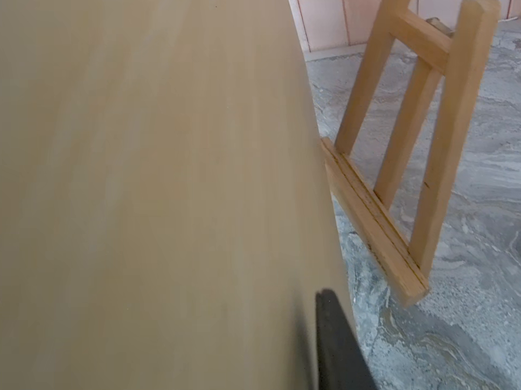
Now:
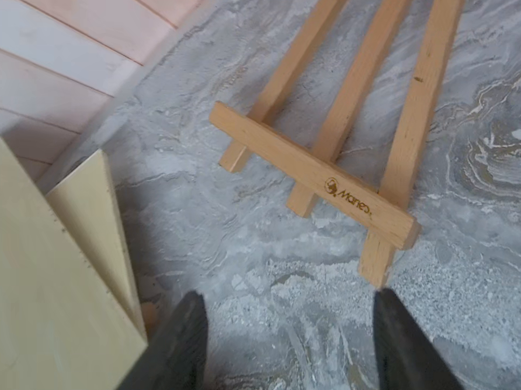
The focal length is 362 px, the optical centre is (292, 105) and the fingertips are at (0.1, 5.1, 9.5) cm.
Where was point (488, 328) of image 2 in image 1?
[495, 339]
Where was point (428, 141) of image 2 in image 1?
[507, 217]
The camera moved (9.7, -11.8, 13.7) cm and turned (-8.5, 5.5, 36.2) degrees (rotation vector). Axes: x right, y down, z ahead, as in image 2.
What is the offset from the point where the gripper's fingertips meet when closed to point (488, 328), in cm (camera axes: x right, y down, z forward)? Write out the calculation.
In image 1: (495, 339)
Lens distortion: small
With the camera's turn undone = (495, 339) rotated by (8.5, -5.5, -36.2) degrees = (516, 129)
Shift in y = 129 − 328 = -199 px
Pixels from centre = 129 − 105 = 24 px
Depth = (focal length × move down − pixels from centre × move ahead) / shift = (362 × (-11.8) − 24 × 13.7) / (-199) = (-4271.6 − 328.8) / (-199) = -4600.4 / (-199) = 23.1 cm
Right of the camera ≈ 12.6 cm
Down from the camera ≈ 13.4 cm
Offset = (right, down, depth) − fingertips = (12.6, 13.4, 23.1) − (0.1, 5.1, 9.5) = (12.5, 8.3, 13.6) cm
Between the fingers? no
